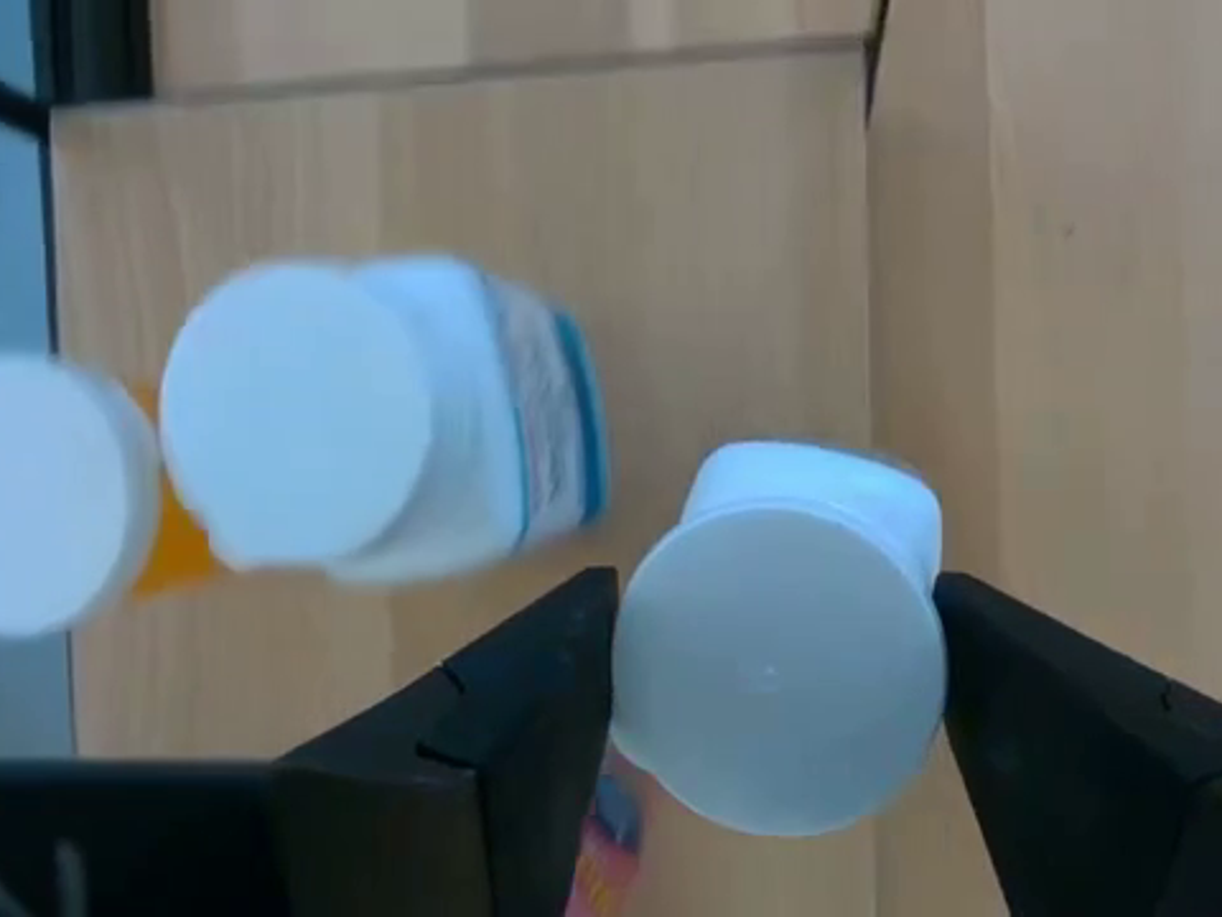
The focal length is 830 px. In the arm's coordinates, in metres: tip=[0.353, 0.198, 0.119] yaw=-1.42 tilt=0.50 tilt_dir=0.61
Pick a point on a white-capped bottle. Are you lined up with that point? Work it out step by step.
White-capped bottle: at (780, 658)
Where the gripper would land: (780, 609)
Error right in the picture ≈ 0.002 m
Error up in the picture ≈ -0.004 m
Picture right, in the arm's axes = (cos(yaw), sin(yaw)) = (cos(-1.42), sin(-1.42)) = (0.150, -0.989)
Picture up, in the arm's axes = (-sin(yaw), cos(yaw)) = (0.989, 0.150)
Move = error right * picture right + error up * picture up = 0.002 * (0.150, -0.989) + (-0.004) * (0.989, 0.150) = (-0.004, -0.003) m
Target = tip + move = (0.353, 0.198) + (-0.004, -0.003) = (0.349, 0.195) m
Length of the move = sqrt((-0.004)^2 + (-0.003)^2) = 0.005 m
Lined up (within 0.02 m)? 0.005 < 0.02, so yes
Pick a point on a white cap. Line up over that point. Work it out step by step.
White cap: at (24, 497)
Where the gripper would land: (780, 609)
Error right in the picture ≈ -0.121 m
Error up in the picture ≈ 0.017 m
Picture right, in the arm's axes = (cos(yaw), sin(yaw)) = (cos(-1.42), sin(-1.42)) = (0.150, -0.989)
Picture up, in the arm's axes = (-sin(yaw), cos(yaw)) = (0.989, 0.150)
Move = error right * picture right + error up * picture up = -0.121 * (0.150, -0.989) + 0.017 * (0.989, 0.150) = (-0.001, 0.122) m
Target = tip + move = (0.353, 0.198) + (-0.001, 0.122) = (0.352, 0.320) m
Length of the move = sqrt((-0.001)^2 + 0.122^2) = 0.122 m
Lined up before moving (within 0.02 m)? 0.122 >= 0.02, so no
